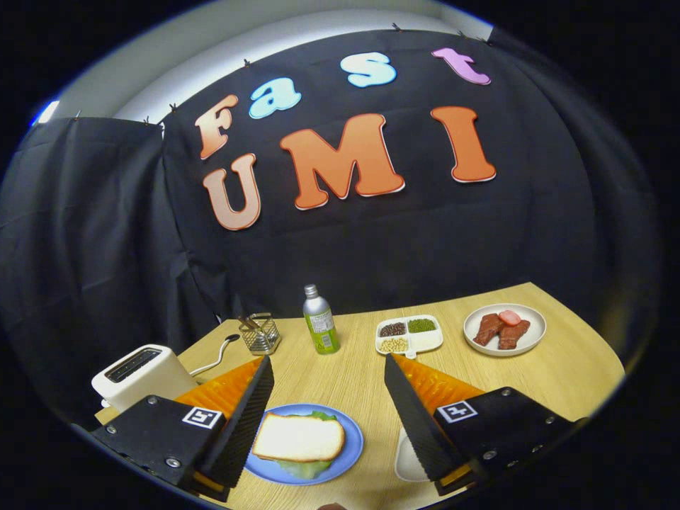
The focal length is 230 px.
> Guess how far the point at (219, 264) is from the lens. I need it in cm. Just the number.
101.4
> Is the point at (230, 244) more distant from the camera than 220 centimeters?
Nope
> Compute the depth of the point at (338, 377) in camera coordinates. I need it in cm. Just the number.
43.3
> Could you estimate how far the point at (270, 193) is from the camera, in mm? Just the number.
809
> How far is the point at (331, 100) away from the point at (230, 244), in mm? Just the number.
788
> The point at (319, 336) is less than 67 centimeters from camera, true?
Yep
